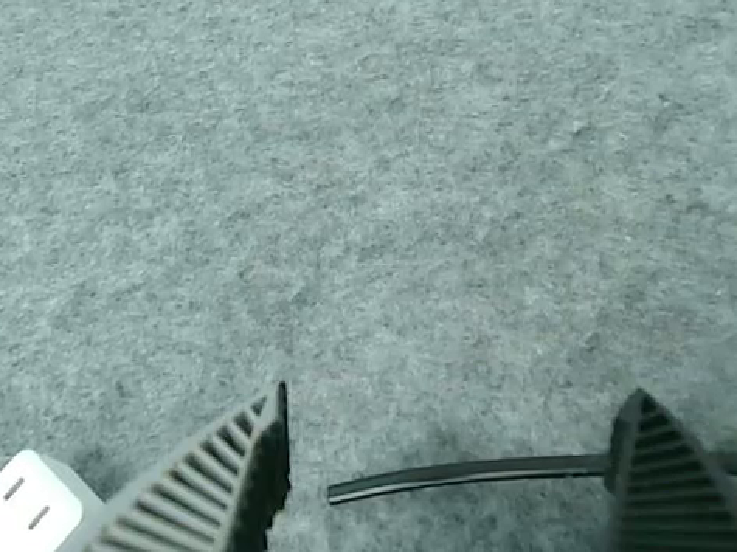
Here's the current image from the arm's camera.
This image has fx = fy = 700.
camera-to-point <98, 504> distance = 18.6 cm
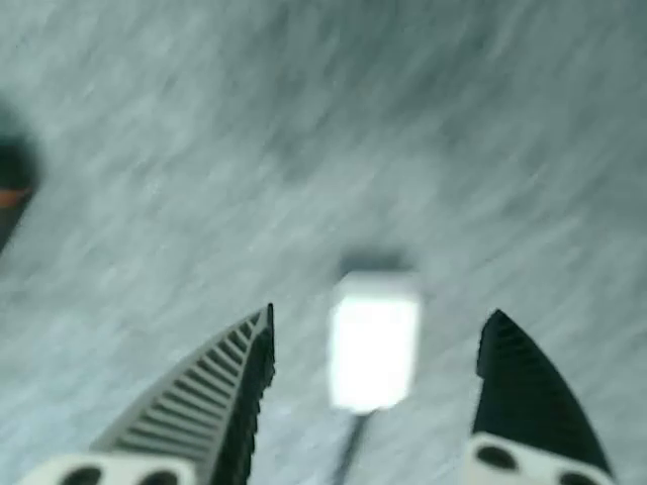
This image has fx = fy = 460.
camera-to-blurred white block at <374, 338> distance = 17.8 cm
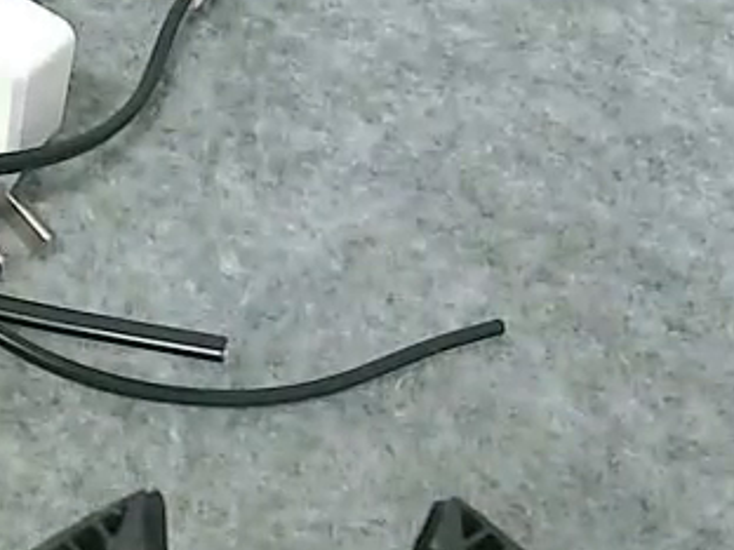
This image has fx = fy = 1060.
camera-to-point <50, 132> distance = 21.5 cm
